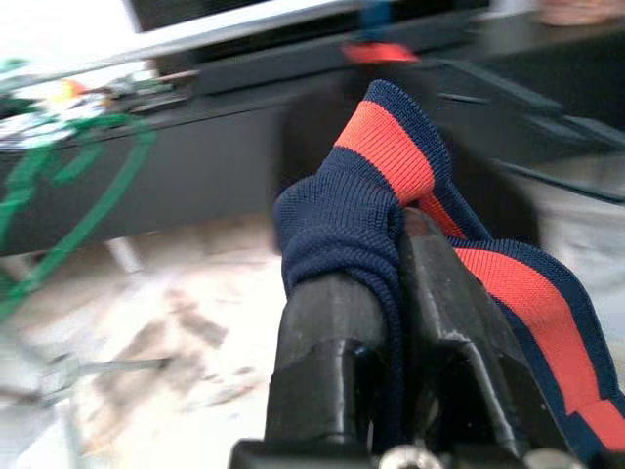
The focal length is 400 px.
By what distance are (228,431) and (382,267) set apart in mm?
1026

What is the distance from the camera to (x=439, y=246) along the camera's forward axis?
7.3 centimetres

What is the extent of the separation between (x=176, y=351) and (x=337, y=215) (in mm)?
1230

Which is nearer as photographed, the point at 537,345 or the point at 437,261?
the point at 437,261

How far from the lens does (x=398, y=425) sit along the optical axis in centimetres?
6.7

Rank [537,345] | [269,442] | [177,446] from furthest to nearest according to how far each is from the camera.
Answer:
[177,446], [537,345], [269,442]

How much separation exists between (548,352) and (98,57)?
0.422 metres

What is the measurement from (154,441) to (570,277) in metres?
1.098

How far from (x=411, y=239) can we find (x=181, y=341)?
4.091 ft

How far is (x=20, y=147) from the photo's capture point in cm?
104.9

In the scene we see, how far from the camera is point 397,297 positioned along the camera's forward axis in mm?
65

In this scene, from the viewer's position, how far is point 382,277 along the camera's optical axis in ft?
0.213

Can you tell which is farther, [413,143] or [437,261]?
[413,143]

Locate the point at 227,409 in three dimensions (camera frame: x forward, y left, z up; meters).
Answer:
(0.987, 0.220, -0.460)

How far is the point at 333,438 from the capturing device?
0.059 meters

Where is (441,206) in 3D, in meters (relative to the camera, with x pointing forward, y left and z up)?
(0.104, -0.034, 0.005)

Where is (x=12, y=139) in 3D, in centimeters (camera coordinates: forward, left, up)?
(107.8, 83.2, 24.1)

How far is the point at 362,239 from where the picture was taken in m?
0.066

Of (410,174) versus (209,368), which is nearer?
(410,174)

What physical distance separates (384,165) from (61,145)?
1214 mm

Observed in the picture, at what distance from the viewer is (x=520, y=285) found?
0.094 meters

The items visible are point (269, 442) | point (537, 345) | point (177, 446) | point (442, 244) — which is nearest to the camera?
point (269, 442)

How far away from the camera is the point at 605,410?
0.329 ft
